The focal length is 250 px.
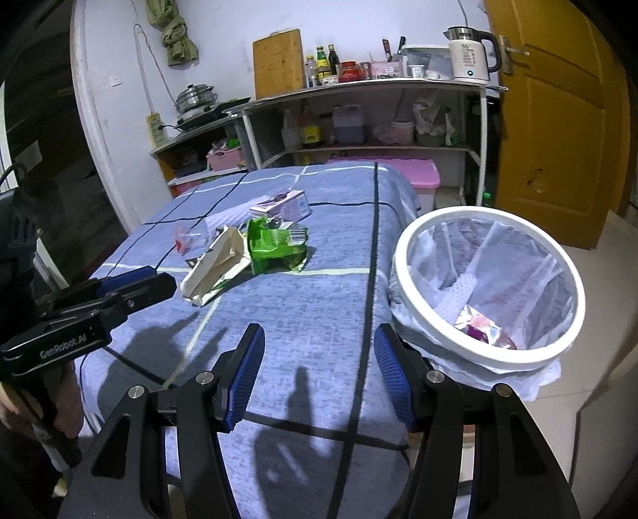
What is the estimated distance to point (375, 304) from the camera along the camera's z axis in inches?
8.33

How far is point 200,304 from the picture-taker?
0.806 ft

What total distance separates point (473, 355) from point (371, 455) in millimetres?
106

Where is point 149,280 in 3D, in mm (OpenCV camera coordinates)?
(-113, 8, 137)

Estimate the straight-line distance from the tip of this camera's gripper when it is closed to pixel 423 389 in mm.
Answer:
69

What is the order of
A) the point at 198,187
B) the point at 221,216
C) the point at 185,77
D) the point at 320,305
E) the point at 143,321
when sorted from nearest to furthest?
the point at 320,305 < the point at 143,321 < the point at 221,216 < the point at 198,187 < the point at 185,77

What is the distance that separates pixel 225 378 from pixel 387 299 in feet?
0.604

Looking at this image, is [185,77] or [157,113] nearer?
[157,113]

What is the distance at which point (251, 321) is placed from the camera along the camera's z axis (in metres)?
0.218

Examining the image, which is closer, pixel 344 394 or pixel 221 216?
pixel 344 394

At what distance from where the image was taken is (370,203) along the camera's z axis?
0.356 meters

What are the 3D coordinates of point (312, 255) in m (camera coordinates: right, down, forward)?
(-0.006, -0.015, 0.278)

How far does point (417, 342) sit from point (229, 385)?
18.9 centimetres

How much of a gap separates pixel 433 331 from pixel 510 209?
3.717 ft

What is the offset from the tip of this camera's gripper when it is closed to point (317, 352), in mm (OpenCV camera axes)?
(-1, 28, 52)

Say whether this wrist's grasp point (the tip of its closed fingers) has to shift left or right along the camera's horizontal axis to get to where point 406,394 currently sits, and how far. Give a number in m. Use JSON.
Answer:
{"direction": "right", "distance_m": 0.029}

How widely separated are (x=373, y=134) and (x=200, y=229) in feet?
3.436

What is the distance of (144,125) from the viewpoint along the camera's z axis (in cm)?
102.4

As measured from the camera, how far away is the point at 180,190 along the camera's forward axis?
1350 millimetres

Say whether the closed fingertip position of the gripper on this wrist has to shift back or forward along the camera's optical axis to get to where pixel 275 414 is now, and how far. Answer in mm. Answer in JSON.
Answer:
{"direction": "forward", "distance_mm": 19}

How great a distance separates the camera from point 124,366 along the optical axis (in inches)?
7.47

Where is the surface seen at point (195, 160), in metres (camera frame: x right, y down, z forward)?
(-0.734, -0.650, 1.244)

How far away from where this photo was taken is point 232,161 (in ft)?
3.518

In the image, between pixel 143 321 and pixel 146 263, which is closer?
pixel 143 321

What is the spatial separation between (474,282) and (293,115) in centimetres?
122.2

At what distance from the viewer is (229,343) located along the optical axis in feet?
0.662

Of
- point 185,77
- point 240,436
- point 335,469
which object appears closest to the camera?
point 335,469
